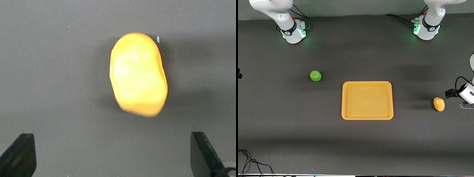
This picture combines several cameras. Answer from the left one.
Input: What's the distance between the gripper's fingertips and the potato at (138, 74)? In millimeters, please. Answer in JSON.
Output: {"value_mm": 116}
